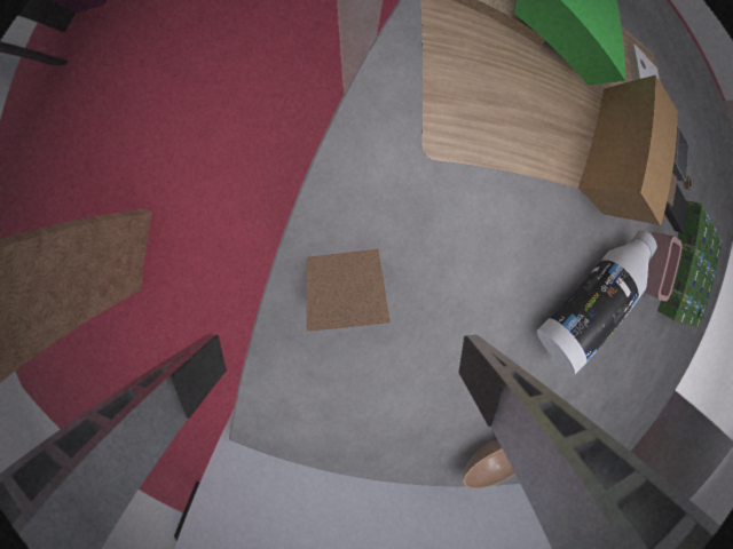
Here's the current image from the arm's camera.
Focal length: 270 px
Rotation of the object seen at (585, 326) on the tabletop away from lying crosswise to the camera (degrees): 42
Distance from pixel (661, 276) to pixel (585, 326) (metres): 0.177
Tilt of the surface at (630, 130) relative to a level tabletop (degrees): 90
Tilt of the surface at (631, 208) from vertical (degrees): 0
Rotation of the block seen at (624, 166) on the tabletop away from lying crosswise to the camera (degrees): 65
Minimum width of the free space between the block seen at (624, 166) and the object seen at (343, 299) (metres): 0.195
